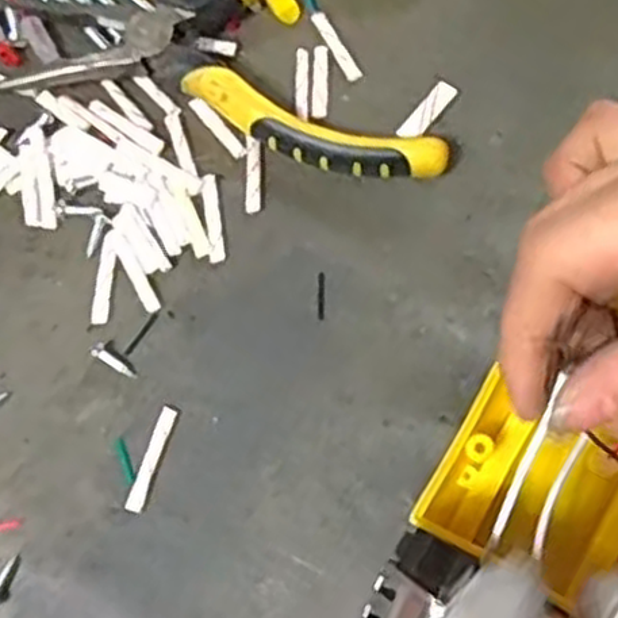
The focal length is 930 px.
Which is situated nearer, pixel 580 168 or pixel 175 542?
pixel 580 168

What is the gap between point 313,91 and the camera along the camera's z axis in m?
0.302

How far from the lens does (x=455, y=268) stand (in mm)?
279

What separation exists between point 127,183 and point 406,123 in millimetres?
90

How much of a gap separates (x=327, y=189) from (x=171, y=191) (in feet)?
0.162

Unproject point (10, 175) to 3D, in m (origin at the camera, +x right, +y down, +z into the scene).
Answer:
(-0.096, -0.043, 0.302)

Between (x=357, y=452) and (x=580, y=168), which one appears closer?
(x=580, y=168)

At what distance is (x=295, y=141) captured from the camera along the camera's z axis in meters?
0.283

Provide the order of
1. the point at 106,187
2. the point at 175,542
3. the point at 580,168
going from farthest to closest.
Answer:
the point at 106,187, the point at 175,542, the point at 580,168

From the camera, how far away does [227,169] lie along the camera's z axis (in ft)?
0.969

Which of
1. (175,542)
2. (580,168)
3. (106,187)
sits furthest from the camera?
(106,187)

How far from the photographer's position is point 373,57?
0.304 m

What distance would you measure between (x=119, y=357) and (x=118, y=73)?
94 mm

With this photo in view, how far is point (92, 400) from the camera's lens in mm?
278

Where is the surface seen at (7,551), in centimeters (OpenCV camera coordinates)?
(-8.5, 6.8, 26.7)

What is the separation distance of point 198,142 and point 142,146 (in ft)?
0.058

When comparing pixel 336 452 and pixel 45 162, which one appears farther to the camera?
pixel 45 162

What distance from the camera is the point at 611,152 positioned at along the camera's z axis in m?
0.235

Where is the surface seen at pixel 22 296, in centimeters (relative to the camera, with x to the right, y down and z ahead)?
(-8.8, -0.4, 29.1)

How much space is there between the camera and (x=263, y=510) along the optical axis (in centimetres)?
26.5

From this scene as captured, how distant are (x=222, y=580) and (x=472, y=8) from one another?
197mm

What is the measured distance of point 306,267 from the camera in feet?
0.931

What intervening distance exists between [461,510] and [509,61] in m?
0.145
